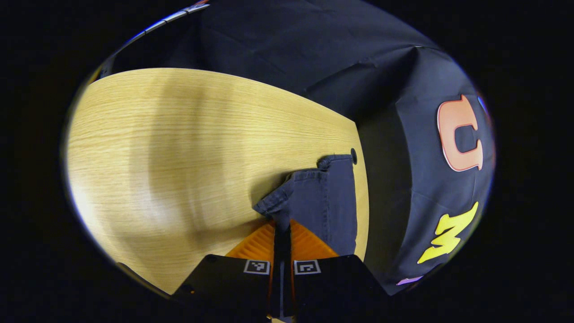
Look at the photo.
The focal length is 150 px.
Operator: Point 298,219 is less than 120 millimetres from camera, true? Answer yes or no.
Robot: no
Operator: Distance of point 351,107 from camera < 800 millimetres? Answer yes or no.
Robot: yes
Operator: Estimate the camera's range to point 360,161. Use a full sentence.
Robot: Measured from the camera, point 360,161 is 499 millimetres away.
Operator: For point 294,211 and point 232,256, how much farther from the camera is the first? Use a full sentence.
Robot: Point 294,211 sits deeper in the scene than point 232,256, by 114 millimetres.
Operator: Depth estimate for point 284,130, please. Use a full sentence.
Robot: Point 284,130 sits 218 millimetres from the camera.
